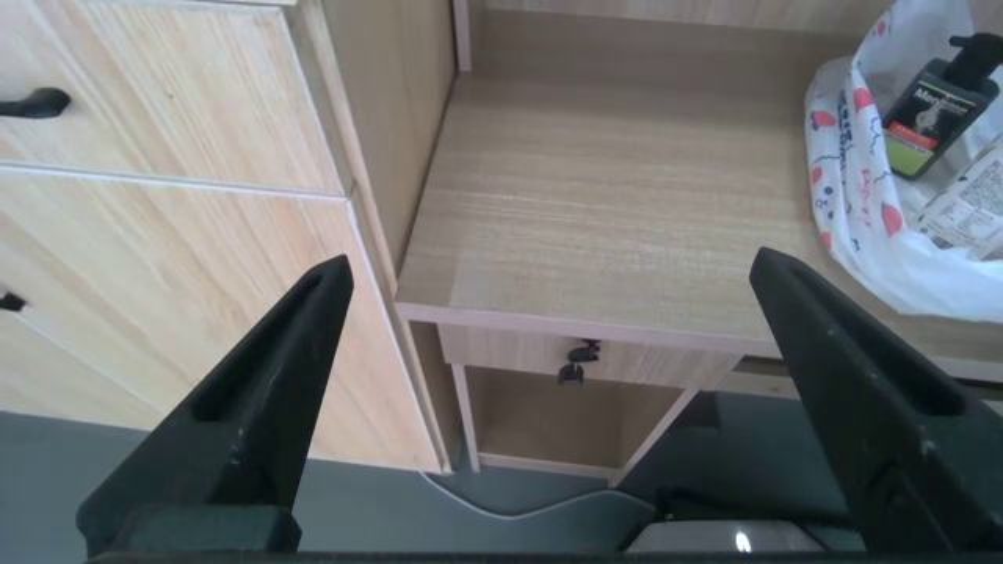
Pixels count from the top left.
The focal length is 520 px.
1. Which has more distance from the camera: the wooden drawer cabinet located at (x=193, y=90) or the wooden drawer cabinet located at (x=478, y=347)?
the wooden drawer cabinet located at (x=478, y=347)
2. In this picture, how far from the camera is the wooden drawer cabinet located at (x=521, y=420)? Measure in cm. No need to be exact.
roughly 95 cm
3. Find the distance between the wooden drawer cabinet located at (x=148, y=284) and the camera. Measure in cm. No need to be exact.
roughly 47 cm
